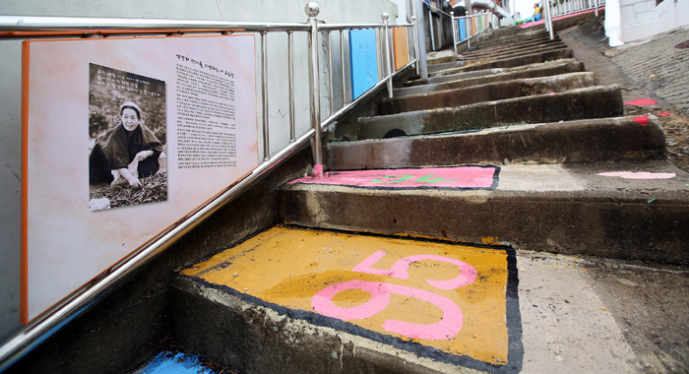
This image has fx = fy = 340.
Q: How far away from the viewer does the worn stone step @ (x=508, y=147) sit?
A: 64.7 in
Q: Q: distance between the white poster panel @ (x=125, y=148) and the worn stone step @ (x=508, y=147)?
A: 61.9 in
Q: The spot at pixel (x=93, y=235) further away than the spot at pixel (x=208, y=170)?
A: nope
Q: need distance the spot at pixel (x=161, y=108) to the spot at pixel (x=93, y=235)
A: 15.6 in
